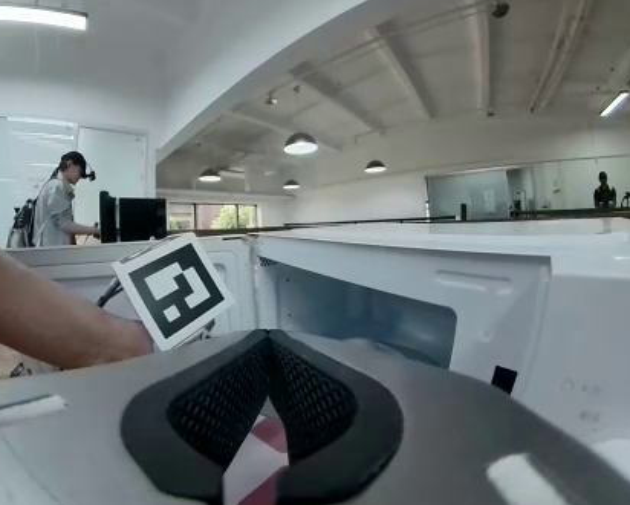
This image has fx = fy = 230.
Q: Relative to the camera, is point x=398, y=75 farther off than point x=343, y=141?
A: no
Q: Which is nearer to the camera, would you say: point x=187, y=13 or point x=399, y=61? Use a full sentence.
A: In this photo, of point x=187, y=13 and point x=399, y=61, the one closer to the camera is point x=187, y=13.
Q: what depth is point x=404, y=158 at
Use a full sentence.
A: Judging by eye, point x=404, y=158 is 16.2 ft from the camera.
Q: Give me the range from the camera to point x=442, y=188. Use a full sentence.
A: The range from the camera to point x=442, y=188 is 16.2 ft.
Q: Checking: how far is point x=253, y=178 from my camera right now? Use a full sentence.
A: The depth of point x=253, y=178 is 15.9 ft.
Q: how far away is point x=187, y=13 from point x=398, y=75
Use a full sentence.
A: The actual distance between point x=398, y=75 and point x=187, y=13 is close to 11.3 ft.
